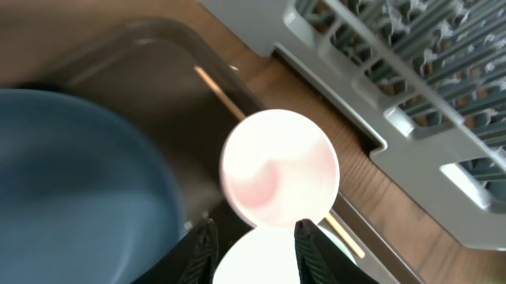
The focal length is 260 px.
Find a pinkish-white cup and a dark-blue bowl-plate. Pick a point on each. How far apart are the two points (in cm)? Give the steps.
Pinkish-white cup: pixel (280, 165), depth: about 16.3 cm
Dark-blue bowl-plate: pixel (92, 218), depth: about 19.6 cm
Difference across the image: about 14.8 cm
Depth difference = 19.6 - 16.3 = 3.3 cm
Total distance = sqrt(difference across the image^2 + depth difference^2) = sqrt(14.8^2 + 3.3^2) = 15.2 cm
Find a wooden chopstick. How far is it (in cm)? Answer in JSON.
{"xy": [220, 94], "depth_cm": 24.5}
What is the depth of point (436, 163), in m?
0.224
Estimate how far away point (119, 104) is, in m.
0.224
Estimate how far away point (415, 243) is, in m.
0.269
